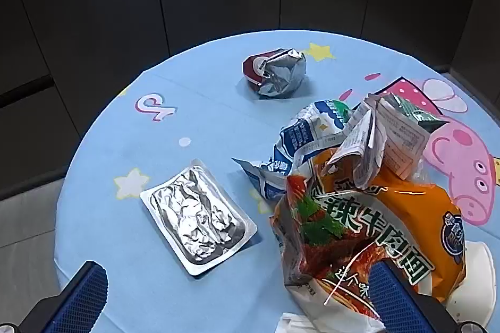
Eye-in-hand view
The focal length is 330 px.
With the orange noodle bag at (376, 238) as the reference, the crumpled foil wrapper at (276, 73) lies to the left in the picture.
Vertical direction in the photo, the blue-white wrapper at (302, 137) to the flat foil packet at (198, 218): down.
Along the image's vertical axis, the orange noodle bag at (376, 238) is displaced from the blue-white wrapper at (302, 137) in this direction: down.
